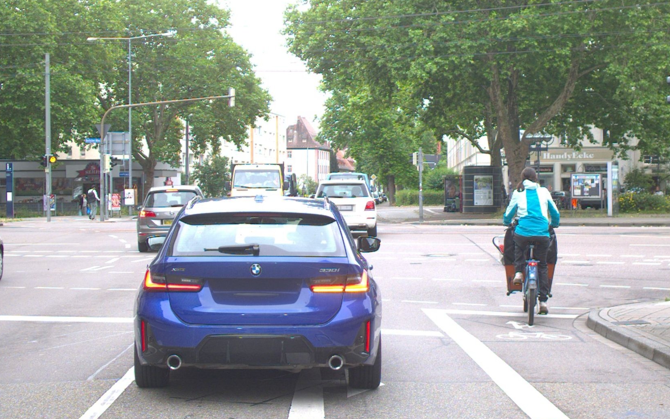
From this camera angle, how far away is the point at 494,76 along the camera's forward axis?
70.0 meters

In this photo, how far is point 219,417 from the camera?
9.22 metres

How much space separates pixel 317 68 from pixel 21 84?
2347 centimetres

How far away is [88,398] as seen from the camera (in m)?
10.1

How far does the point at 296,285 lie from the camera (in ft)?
30.7

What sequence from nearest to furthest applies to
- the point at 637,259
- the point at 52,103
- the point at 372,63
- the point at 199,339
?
the point at 199,339
the point at 637,259
the point at 372,63
the point at 52,103

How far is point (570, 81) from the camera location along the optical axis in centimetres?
7184

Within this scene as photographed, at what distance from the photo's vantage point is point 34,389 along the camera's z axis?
10699 mm

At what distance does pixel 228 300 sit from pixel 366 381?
1.21 meters

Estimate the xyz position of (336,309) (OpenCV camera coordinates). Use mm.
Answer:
(7, 668, 9369)

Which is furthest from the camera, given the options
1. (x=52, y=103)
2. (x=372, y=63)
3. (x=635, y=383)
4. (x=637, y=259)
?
(x=52, y=103)

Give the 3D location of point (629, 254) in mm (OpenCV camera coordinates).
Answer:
(6133, 927, 28978)

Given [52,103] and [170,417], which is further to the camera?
[52,103]

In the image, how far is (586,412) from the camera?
31.7 ft

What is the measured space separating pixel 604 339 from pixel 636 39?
46719 mm

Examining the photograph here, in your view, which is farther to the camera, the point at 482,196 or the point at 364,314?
the point at 482,196

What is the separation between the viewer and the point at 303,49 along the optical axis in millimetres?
64871

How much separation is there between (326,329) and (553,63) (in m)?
63.6

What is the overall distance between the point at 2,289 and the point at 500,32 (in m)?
47.3

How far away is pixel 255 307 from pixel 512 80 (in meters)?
58.5

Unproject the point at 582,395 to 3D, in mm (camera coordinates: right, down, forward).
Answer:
(1865, 1388, 10458)

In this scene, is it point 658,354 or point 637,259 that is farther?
point 637,259

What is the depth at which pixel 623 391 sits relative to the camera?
10718 mm
